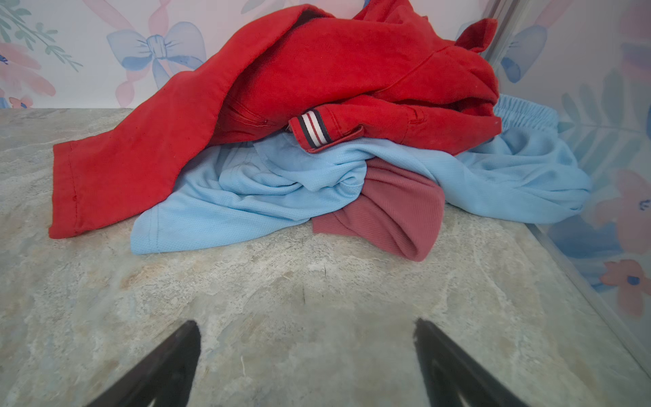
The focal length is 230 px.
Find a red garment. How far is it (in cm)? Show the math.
Location: (394, 215)
Edge pixels: (370, 242), (392, 165)
Apparent size = √((392 − 370)² + (242 − 165)²) = 80 px
True size ≈ 7.0 cm
Depth = focal length × true size / apparent size = 230 × 7.0 / 80 = 20.1 cm
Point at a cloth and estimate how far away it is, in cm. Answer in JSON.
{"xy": [518, 180], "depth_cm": 23.8}
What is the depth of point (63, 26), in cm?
32.8
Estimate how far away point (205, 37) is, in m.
0.35
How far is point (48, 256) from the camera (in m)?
0.20
